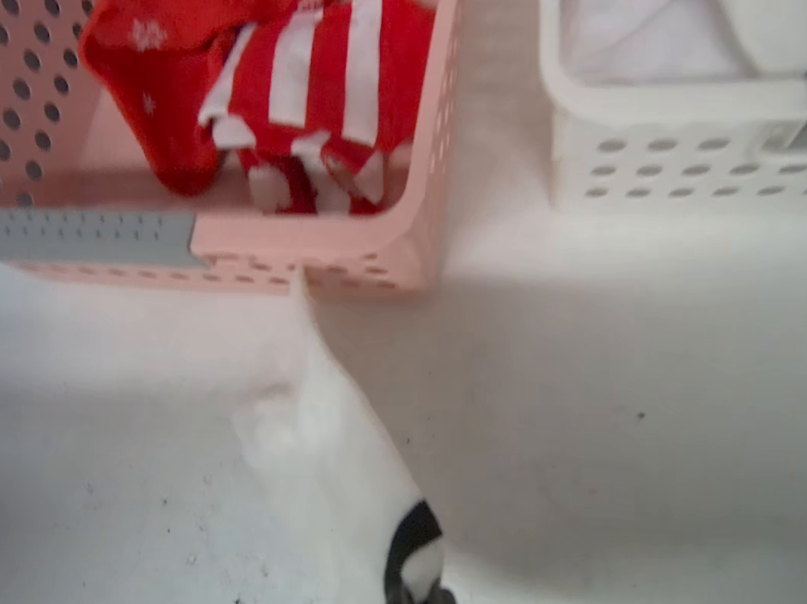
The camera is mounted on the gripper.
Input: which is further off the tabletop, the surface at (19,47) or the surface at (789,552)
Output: surface at (19,47)
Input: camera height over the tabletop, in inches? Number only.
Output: 8.0
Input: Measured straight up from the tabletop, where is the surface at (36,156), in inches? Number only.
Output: 0.9
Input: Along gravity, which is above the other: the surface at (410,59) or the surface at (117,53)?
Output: surface at (117,53)
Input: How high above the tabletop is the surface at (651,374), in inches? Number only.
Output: 0.0
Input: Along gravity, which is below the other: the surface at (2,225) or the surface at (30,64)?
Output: surface at (30,64)
